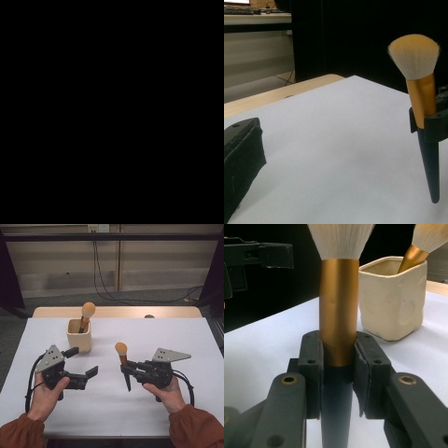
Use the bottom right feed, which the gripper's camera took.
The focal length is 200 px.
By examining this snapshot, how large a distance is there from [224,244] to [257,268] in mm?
630

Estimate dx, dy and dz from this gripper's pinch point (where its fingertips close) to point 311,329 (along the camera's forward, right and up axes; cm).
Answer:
(29.3, -4.9, 2.0)

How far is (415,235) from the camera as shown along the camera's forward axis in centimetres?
27.7

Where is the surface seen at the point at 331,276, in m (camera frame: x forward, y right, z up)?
(0.071, -0.002, 0.021)

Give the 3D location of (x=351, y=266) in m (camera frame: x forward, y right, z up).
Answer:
(0.071, 0.005, 0.024)

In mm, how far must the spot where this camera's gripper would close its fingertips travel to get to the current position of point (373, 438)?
138

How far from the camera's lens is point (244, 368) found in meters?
0.333

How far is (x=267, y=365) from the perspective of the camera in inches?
12.98

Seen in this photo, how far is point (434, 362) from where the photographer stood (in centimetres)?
27.9

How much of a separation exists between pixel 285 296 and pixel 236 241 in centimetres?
67.3

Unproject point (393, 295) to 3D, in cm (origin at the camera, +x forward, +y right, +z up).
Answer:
(28.0, 7.6, 5.5)

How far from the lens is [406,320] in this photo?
1.018ft

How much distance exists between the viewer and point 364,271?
0.328 metres

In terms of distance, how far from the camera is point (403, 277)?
0.892 feet

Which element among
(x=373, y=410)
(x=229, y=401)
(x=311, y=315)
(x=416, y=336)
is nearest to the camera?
(x=373, y=410)

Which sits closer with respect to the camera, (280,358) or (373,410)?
(373,410)

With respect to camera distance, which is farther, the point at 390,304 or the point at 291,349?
the point at 291,349

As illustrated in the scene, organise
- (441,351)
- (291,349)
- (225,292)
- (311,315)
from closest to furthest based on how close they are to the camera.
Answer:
(225,292) → (441,351) → (291,349) → (311,315)

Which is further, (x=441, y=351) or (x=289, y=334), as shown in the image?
(x=289, y=334)

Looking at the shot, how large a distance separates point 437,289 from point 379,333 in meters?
0.266

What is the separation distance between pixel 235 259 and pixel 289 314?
0.286m

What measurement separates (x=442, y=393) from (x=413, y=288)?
14.0cm

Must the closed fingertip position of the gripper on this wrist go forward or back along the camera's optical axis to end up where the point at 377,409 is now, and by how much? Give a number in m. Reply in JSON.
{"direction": "back", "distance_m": 0.038}

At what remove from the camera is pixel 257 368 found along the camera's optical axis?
1.074 feet

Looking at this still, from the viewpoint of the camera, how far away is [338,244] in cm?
6.8

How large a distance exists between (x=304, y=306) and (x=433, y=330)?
0.293 meters

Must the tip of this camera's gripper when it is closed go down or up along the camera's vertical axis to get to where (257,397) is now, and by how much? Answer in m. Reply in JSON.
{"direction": "down", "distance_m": 0.079}
